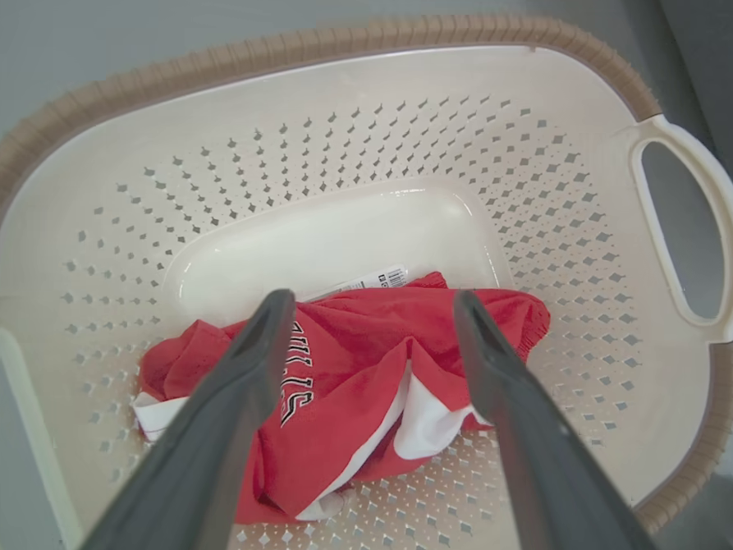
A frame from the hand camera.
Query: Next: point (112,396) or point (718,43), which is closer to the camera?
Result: Point (112,396)
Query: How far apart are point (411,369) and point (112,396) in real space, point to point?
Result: 14.7 cm
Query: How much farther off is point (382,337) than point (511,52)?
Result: 5.8 cm
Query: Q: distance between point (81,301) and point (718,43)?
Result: 47.0 cm
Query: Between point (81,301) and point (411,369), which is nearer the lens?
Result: Point (81,301)
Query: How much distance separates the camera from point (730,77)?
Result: 30.6 cm
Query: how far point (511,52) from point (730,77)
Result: 26.2 cm
